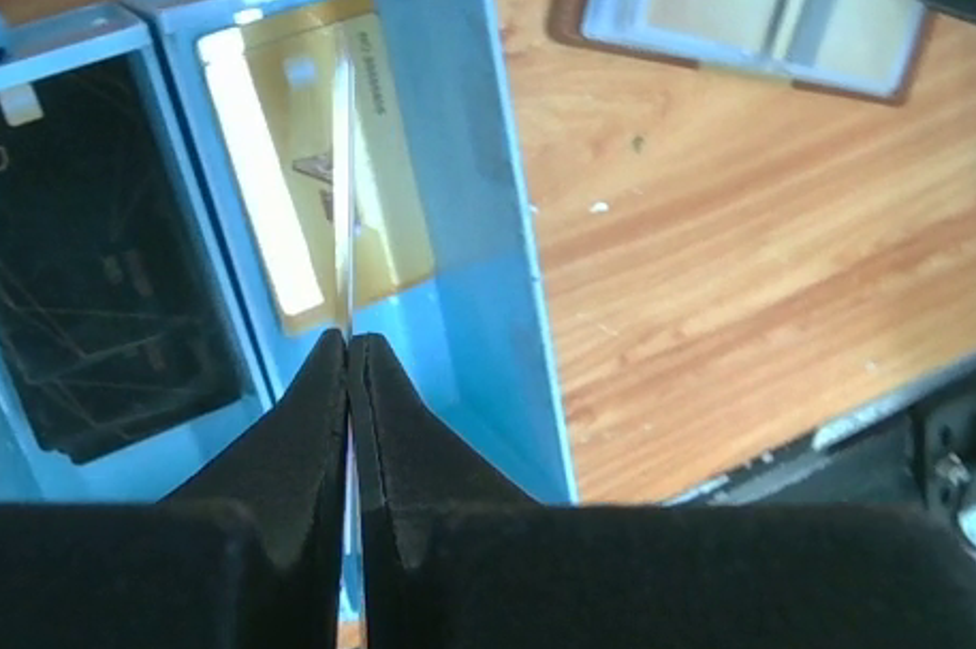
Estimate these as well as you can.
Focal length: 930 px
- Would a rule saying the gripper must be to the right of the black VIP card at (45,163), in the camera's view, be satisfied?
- Yes
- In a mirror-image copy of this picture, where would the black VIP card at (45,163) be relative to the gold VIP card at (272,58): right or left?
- Right
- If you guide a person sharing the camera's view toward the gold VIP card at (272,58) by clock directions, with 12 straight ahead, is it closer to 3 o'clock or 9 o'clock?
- 9 o'clock
